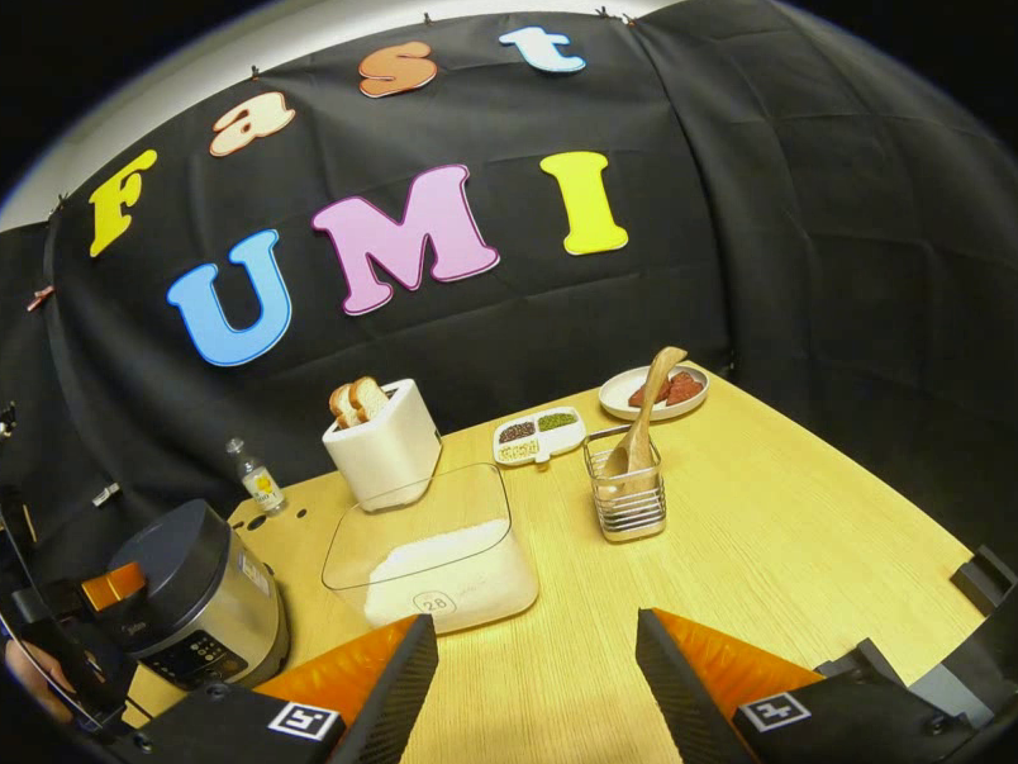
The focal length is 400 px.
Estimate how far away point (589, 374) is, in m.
0.937
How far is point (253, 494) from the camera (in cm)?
67.2
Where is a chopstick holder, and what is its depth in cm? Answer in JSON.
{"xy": [626, 487], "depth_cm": 38.8}
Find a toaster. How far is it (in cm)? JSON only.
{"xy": [383, 444], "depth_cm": 56.3}
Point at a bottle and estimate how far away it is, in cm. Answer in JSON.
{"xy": [256, 475], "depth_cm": 66.5}
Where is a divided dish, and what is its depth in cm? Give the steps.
Position in the image: (541, 433)
Endpoints: (493, 452), (583, 424)
Size in the image = sqrt((583 - 493)^2 + (452 - 424)^2) = 94 px
Physical size ≈ 16.1 cm
Depth = focal length * physical size / size in the image = 400 * 16.1 / 94 = 68.5 cm
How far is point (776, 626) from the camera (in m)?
0.253
